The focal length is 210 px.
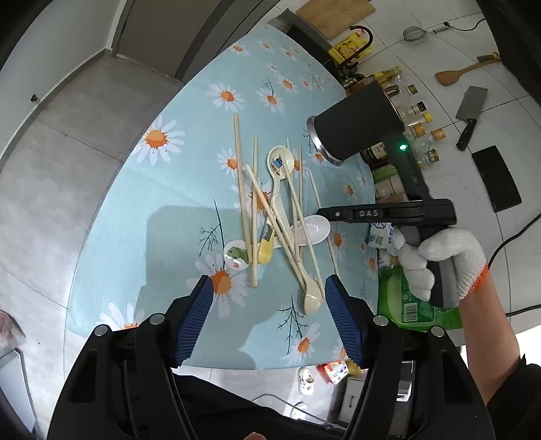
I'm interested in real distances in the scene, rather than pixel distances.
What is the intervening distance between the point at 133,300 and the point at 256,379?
128.1 cm

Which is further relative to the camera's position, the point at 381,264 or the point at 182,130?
the point at 381,264

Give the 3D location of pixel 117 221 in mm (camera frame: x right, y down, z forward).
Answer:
(-127, -4, 137)

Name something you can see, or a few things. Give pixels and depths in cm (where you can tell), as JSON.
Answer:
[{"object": "black cylindrical holder", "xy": [355, 122], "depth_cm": 30.5}, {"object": "green packet", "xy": [413, 305], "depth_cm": 32.7}, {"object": "daisy tablecloth", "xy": [142, 244], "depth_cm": 14.8}, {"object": "strainer", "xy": [416, 34]}, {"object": "wooden spatula", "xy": [463, 71]}, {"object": "cleaver", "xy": [470, 112]}]

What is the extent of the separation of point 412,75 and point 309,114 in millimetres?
663

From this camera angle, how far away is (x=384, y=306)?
0.368 m

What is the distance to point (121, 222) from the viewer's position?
13.9cm

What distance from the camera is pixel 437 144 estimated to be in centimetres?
42.4

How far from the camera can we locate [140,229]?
150 mm

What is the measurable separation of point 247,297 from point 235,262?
0.038 m

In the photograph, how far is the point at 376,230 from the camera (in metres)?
0.405

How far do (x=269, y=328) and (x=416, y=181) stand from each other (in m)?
0.219

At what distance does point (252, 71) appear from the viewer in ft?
1.008

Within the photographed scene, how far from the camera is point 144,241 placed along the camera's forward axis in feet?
0.492

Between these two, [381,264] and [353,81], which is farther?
[353,81]

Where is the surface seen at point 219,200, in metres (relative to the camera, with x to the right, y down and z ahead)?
(-0.054, -0.027, 0.207)

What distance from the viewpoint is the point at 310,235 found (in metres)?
0.258

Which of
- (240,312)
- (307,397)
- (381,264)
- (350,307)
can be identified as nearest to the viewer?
(350,307)
